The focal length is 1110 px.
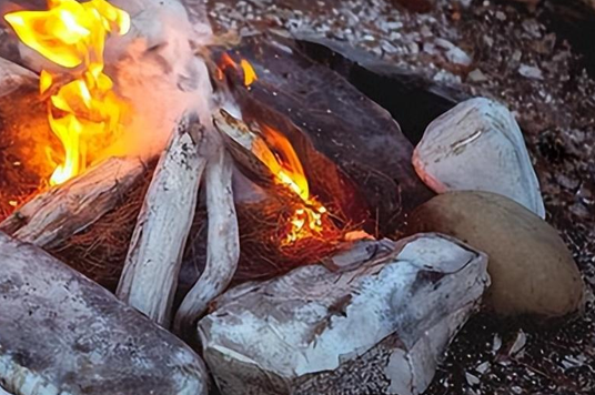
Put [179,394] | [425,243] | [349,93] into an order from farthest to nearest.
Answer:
[349,93], [425,243], [179,394]

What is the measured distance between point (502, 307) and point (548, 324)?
138 mm

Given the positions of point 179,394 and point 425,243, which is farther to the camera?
point 425,243

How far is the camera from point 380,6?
3.79 meters

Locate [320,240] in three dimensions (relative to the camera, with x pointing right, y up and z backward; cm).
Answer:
(5, -10, -261)

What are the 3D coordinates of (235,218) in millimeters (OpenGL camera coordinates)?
(-143, -48, -2559)

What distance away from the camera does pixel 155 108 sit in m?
2.81

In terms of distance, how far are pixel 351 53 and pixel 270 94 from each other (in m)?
0.61

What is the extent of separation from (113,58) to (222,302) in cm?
90

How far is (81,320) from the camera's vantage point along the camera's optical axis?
7.17 feet

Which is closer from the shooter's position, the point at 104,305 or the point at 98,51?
the point at 104,305

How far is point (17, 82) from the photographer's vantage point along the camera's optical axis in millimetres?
2801

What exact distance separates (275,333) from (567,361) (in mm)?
786

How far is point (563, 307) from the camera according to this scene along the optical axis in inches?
101

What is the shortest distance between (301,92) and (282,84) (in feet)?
0.18

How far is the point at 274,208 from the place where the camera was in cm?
264

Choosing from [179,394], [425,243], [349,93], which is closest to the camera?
[179,394]

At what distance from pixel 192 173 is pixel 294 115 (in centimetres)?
33

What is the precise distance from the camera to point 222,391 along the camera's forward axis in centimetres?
222

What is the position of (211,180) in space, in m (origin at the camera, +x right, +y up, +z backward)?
(-0.20, 0.04, -2.59)

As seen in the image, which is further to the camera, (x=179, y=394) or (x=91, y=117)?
(x=91, y=117)

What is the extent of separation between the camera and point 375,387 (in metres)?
2.33

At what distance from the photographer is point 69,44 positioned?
110 inches
